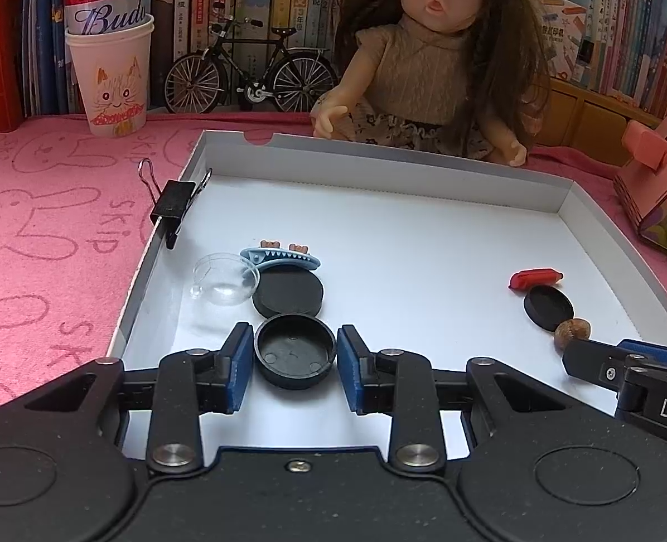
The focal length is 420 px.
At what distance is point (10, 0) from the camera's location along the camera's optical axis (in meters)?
0.231

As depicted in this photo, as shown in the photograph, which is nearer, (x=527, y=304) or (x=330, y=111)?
(x=527, y=304)

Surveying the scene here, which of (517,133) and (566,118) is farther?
(566,118)

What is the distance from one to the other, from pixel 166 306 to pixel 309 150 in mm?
151

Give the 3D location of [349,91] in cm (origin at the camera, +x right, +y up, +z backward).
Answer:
(1.4, 14.2, -31.0)

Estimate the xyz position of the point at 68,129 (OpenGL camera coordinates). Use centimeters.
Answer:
(-24.0, 12.5, -30.7)

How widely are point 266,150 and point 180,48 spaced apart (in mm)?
181

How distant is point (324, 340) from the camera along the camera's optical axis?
0.173 metres

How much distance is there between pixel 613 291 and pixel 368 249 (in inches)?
7.34

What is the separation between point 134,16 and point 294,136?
164 mm

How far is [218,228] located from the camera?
231 millimetres

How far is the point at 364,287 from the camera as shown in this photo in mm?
218

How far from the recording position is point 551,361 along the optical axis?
0.200 metres

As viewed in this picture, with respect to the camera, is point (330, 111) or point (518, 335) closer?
point (518, 335)

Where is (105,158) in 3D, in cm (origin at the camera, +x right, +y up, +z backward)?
(-17.5, 8.5, -27.8)

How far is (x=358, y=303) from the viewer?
0.686 ft

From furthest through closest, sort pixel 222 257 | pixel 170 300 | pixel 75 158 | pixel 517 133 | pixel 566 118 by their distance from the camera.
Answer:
pixel 566 118 > pixel 517 133 > pixel 75 158 > pixel 222 257 > pixel 170 300

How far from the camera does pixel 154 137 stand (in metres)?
0.313

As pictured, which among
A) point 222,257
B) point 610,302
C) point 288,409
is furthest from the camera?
point 610,302

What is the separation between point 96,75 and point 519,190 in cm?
34.8

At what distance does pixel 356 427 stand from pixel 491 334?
94 mm

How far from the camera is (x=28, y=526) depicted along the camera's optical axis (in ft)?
0.120

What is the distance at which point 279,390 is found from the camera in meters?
0.163
